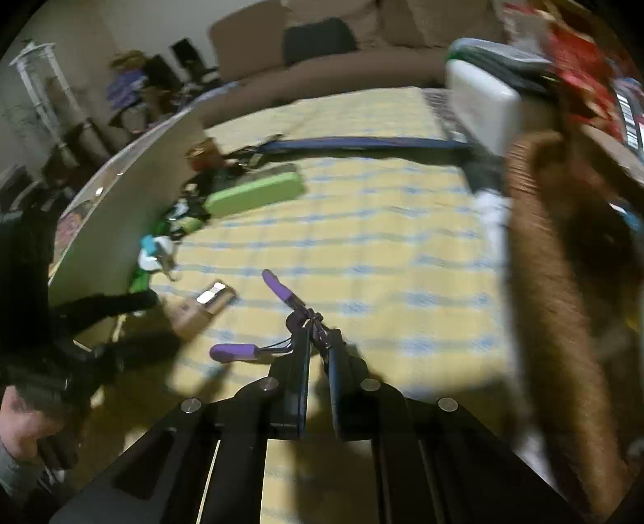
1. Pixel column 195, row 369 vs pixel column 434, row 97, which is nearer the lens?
pixel column 195, row 369
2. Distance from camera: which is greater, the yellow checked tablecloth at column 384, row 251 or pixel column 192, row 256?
pixel column 192, row 256
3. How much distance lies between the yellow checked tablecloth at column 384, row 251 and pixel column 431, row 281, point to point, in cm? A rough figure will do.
4 cm
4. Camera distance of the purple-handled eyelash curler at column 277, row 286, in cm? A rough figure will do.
18 cm
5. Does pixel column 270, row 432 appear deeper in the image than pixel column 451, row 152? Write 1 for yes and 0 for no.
0
